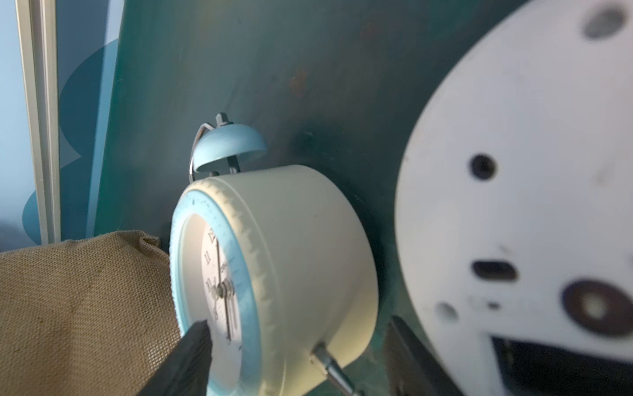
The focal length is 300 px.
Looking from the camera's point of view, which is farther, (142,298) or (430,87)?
(142,298)

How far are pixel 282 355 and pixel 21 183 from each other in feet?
2.13

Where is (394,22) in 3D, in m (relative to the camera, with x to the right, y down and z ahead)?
(0.027, -0.057, 0.104)

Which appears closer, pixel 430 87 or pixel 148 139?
pixel 430 87

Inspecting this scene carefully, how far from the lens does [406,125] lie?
0.11 meters

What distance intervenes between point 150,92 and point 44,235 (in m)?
0.51

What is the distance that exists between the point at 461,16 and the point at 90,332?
0.27m

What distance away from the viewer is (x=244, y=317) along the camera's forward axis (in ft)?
0.30

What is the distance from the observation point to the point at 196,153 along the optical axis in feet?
0.41

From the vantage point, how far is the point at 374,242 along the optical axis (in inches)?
4.85

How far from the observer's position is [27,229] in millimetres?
586

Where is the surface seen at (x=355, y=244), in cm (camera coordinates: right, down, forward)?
(1.3, 1.5, 11.2)

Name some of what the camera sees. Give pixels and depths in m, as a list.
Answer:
- clock (278, 288): 0.092 m

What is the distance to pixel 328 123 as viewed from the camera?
0.13 m

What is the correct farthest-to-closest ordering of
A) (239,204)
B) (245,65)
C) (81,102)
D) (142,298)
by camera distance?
(81,102) → (142,298) → (245,65) → (239,204)

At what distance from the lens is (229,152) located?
118 mm

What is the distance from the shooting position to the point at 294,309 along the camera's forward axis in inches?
3.72

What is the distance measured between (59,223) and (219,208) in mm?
670
